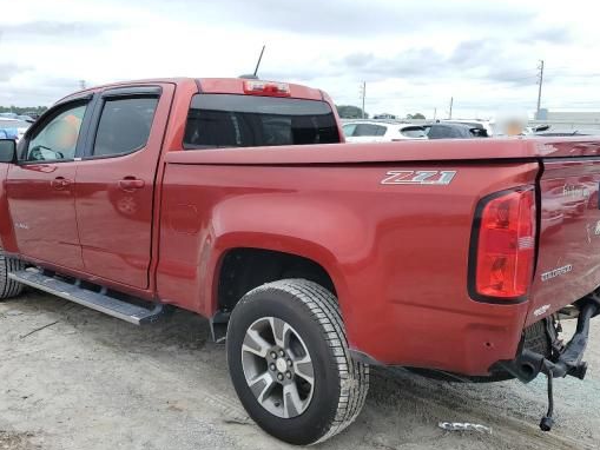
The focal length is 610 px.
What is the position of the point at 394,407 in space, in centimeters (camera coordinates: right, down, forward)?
(54, 105, 348)

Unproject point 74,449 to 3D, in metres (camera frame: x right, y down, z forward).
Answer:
(-1.10, 1.10, 2.95)

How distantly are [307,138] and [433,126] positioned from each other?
33.4ft

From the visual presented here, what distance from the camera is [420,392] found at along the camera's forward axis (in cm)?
366

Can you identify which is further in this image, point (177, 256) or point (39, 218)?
point (39, 218)

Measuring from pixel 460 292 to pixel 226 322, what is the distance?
1.57m

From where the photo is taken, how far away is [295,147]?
288cm

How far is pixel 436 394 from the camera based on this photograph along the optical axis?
3.65m

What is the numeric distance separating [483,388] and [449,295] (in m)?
1.70

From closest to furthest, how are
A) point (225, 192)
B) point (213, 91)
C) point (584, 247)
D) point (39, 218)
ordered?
point (584, 247)
point (225, 192)
point (213, 91)
point (39, 218)

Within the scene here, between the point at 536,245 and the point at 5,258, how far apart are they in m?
4.43

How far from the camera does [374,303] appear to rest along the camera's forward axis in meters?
2.56

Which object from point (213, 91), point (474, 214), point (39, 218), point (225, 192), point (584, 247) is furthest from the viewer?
point (39, 218)

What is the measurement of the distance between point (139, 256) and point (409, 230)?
1.96m

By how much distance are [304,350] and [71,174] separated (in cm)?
227

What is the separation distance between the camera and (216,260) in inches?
127

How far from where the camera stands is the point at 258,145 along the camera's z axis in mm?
4085

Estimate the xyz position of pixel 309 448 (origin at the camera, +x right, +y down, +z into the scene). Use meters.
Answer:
(0.05, 1.11, 3.00)

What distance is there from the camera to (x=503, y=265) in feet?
7.39

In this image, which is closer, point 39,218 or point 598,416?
point 598,416

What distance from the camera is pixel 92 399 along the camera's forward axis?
349 cm

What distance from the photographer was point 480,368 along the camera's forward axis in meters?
2.44
